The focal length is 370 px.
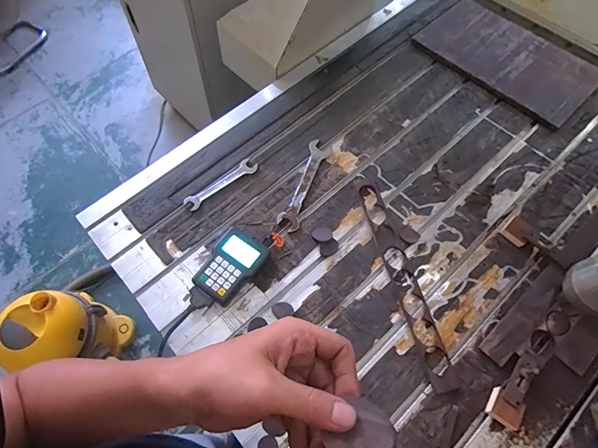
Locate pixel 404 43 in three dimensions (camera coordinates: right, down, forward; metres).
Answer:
(0.302, -0.524, 1.091)

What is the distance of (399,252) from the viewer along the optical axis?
803 millimetres

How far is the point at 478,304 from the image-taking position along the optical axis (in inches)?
30.10

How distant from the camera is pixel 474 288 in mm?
778

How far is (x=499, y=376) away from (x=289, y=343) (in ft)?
1.993

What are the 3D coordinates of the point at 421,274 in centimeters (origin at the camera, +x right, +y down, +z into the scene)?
(25.1, 10.5, 78.3)

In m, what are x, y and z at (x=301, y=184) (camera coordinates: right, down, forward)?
(0.002, -0.093, 0.856)

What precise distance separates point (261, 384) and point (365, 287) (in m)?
0.568

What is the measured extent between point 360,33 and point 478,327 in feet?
2.830

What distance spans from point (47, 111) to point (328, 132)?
1764 mm

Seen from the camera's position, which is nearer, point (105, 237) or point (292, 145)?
point (105, 237)

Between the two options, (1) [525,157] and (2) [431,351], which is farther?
(1) [525,157]

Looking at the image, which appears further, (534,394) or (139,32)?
(139,32)

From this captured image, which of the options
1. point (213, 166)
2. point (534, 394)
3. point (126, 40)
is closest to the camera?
point (534, 394)

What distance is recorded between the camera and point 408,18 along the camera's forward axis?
112.9 cm

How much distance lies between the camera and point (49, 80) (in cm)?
198.0

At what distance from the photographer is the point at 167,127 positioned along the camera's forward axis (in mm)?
1887

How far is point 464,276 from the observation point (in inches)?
31.04

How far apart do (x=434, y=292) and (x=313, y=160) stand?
0.394 metres

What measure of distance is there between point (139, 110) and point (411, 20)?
4.630 ft

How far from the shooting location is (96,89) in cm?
194.8

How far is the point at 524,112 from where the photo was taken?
982 millimetres

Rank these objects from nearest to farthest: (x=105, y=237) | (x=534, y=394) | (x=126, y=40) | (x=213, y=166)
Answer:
1. (x=534, y=394)
2. (x=105, y=237)
3. (x=213, y=166)
4. (x=126, y=40)
